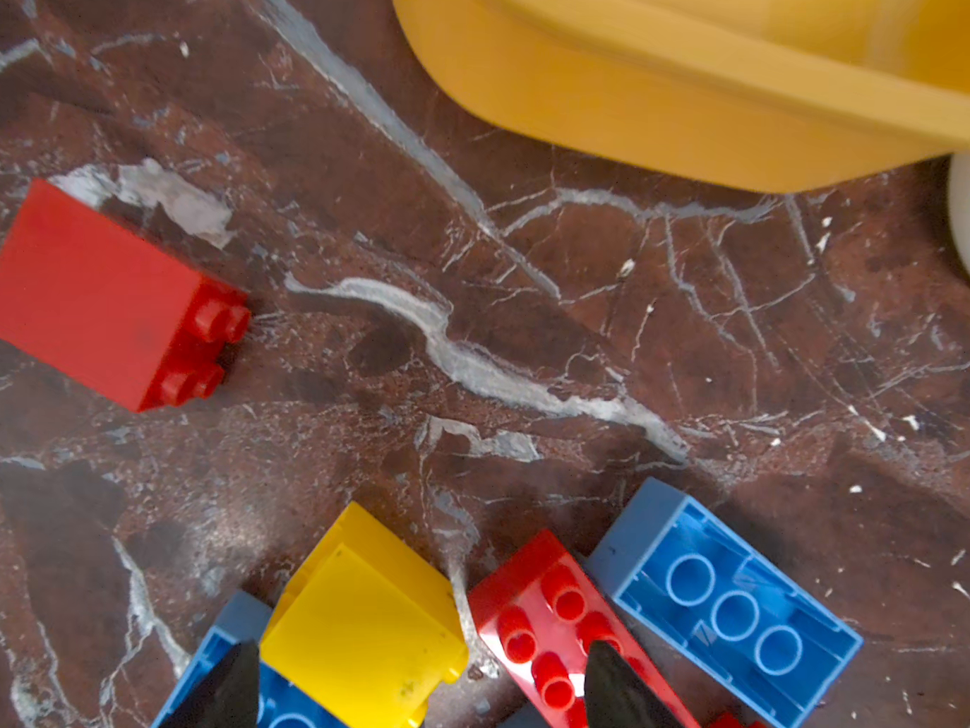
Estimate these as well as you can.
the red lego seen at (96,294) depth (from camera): 0.100 m.
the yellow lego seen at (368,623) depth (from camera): 0.111 m.
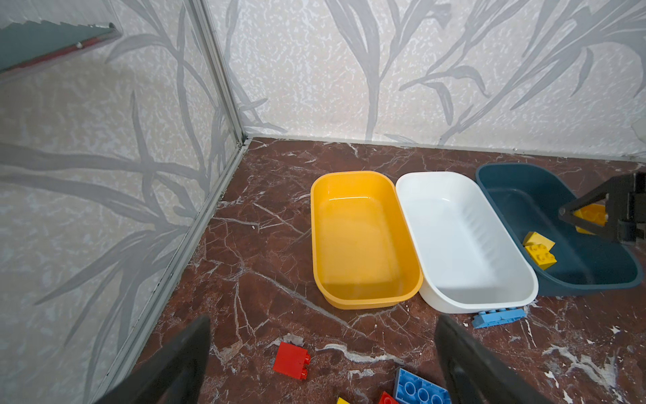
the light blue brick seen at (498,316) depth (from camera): 0.323 m.
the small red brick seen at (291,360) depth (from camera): 0.298 m.
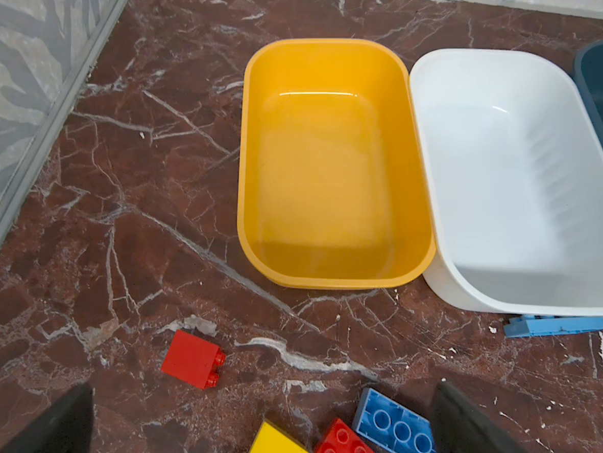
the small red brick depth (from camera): 0.276 m.
